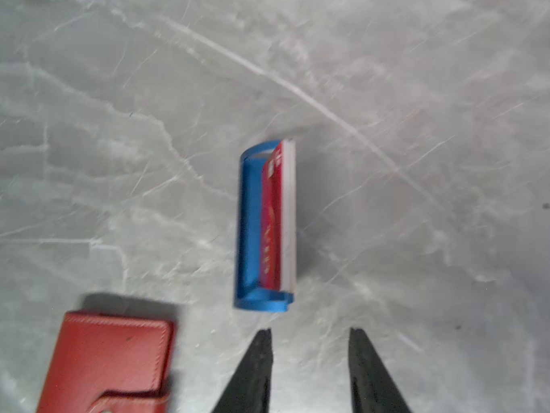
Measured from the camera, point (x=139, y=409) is 19.2 centimeters away.
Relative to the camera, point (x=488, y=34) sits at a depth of 24.1 centimeters.
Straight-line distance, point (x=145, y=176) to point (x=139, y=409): 15.5 centimeters.
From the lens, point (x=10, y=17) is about 29.3 centimeters away.
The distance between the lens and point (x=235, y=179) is 23.6 centimeters.
